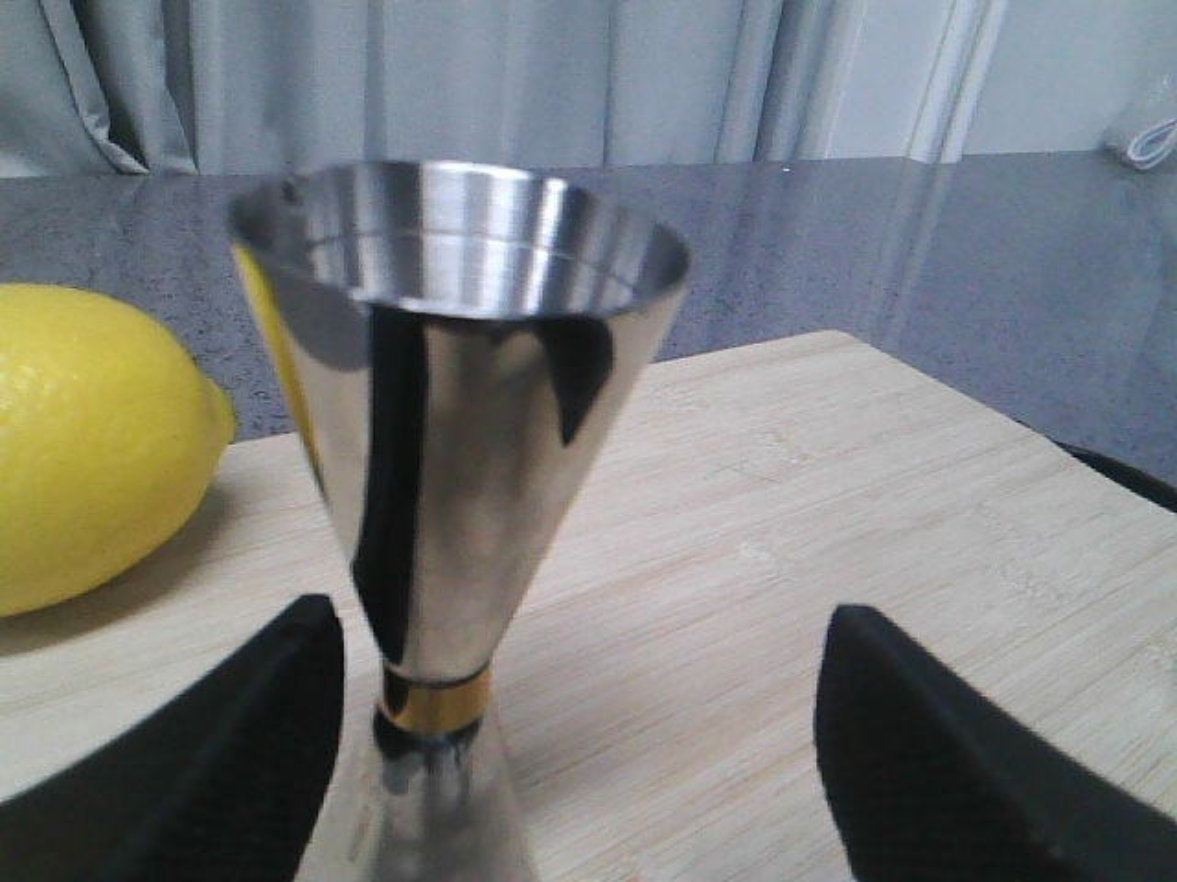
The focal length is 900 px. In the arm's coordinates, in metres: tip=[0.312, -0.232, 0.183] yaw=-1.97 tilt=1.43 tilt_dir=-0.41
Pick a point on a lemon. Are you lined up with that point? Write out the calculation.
Lemon: pixel (116, 430)
Going straight down, the gripper lands at: (586, 661)
Error right in the picture ~ -0.089 m
Error up in the picture ~ 0.066 m
Picture right, in the arm's axes = (cos(yaw), sin(yaw)) = (cos(-1.97), sin(-1.97)) = (-0.389, -0.921)
Picture up, in the arm's axes = (-sin(yaw), cos(yaw)) = (0.921, -0.389)
Move = error right * picture right + error up * picture up = -0.089 * (-0.389, -0.921) + 0.066 * (0.921, -0.389) = (0.095, 0.056) m
New position = tip + move = (0.312, -0.232) + (0.095, 0.056) = (0.407, -0.176) m
Distance to move = sqrt(0.095**2 + 0.056**2) = 0.110 m
Lined up (within 0.02 m)? 0.110 >= 0.02, so no
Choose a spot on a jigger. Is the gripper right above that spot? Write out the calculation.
Jigger: pixel (464, 316)
Going straight down, the gripper lands at: (586, 661)
Error right in the picture ~ -0.019 m
Error up in the picture ~ -0.020 m, ignoring height (the point only appears above the landing spot because of the viewpoint)
Picture right, in the arm's axes = (cos(yaw), sin(yaw)) = (cos(-1.97), sin(-1.97)) = (-0.389, -0.921)
Picture up, in the arm's axes = (-sin(yaw), cos(yaw)) = (0.921, -0.389)
Move = error right * picture right + error up * picture up = -0.019 * (-0.389, -0.921) + (-0.020) * (0.921, -0.389) = (-0.011, 0.025) m
New position = tip + move = (0.312, -0.232) + (-0.011, 0.025) = (0.301, -0.207) m
Distance to move = sqrt((-0.011)**2 + 0.025**2) = 0.027 m
Lined up (within 0.02 m)? 0.027 >= 0.02, so no
